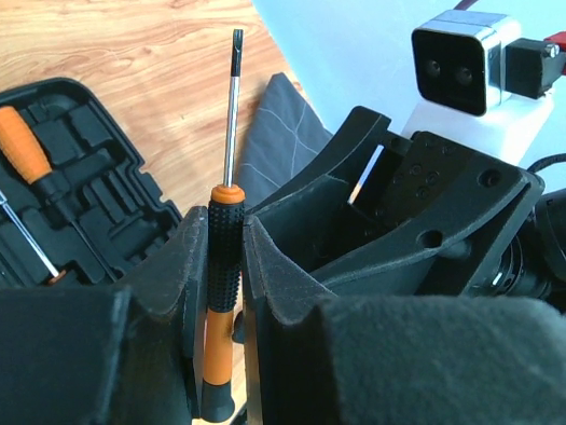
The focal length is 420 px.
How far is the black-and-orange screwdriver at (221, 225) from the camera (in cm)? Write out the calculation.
Real span ≈ 1.1 cm
Edges: (209, 225), (241, 226)
Span in pixels = sqrt((241 - 209)^2 + (226 - 225)^2) = 32 px
Depth = focal length * real span / span in pixels = 420 * 1.1 / 32 = 14.4 cm
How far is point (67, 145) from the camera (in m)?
0.357
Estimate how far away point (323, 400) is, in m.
0.037
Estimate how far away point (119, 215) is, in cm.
36.4
